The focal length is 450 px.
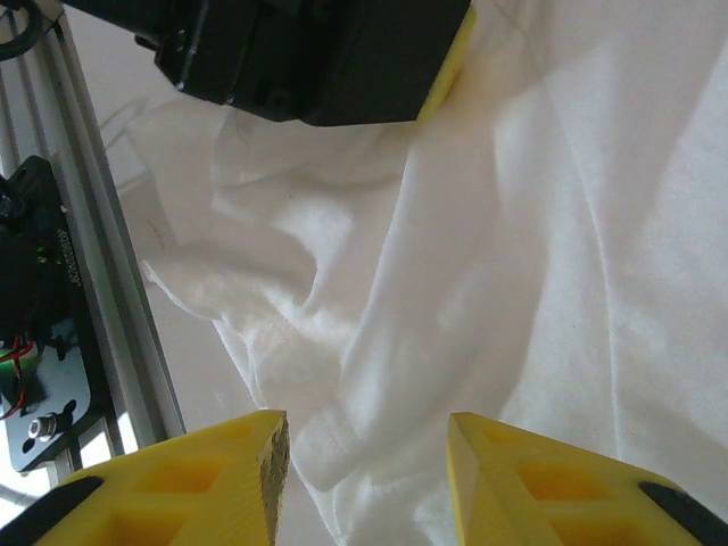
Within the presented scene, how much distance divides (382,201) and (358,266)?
2.7cm

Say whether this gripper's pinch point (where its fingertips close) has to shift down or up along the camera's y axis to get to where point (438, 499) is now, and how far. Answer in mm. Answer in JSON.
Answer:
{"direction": "down", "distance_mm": 39}

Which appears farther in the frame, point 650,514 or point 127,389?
point 127,389

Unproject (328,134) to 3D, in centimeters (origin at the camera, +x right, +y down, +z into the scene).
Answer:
(-1.5, -6.1, 19.7)

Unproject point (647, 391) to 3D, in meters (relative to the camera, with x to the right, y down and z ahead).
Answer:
(0.079, 0.033, 0.123)

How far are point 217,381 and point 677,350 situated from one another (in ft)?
0.551

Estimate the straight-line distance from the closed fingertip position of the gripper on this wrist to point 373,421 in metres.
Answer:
0.066

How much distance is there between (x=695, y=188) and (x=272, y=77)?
0.407 ft

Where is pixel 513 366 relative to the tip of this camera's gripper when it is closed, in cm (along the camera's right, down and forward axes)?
(4.7, -0.4, 4.7)

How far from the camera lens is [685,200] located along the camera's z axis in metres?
0.130

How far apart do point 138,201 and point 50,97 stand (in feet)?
0.534

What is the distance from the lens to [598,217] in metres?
0.139

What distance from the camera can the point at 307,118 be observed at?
0.123m

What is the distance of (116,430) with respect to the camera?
0.716 ft

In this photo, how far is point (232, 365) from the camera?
19.2cm

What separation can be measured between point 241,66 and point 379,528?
0.145 metres

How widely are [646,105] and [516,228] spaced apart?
0.180ft

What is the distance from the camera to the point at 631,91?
14.4cm

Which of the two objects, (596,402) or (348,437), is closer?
(596,402)

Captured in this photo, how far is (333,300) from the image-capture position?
17.7 centimetres

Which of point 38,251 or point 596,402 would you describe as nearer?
point 596,402

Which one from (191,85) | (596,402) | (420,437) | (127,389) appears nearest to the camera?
(191,85)

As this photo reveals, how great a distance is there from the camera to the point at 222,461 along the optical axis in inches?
2.77

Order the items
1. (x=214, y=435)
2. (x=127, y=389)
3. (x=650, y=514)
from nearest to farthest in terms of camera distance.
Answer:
(x=650, y=514), (x=214, y=435), (x=127, y=389)

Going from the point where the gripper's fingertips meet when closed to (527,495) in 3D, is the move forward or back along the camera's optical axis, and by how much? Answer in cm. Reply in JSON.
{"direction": "back", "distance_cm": 3.2}

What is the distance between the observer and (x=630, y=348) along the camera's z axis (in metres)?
0.127

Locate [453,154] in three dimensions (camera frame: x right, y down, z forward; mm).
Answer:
(34, -45, 167)
